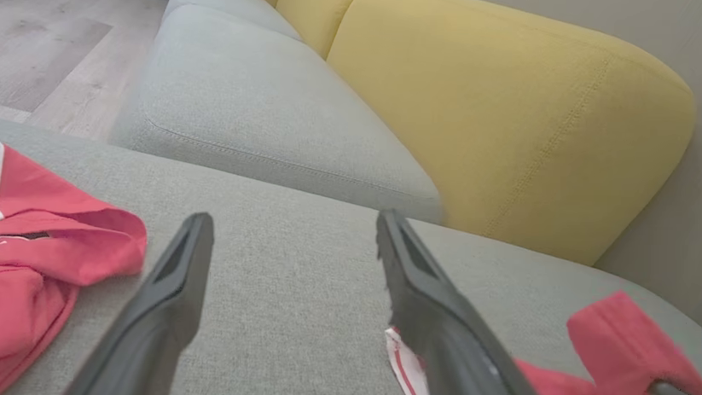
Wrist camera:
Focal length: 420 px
**Question:** depth from camera for pixel (336,98)
**Answer:** 0.91 meters

**Question:** Which one's nearer, pixel (373,36) or pixel (586,92)?
**Answer:** pixel (586,92)

**Question:** From the camera, how far is pixel (64,121)?
**Answer:** 1.03 meters

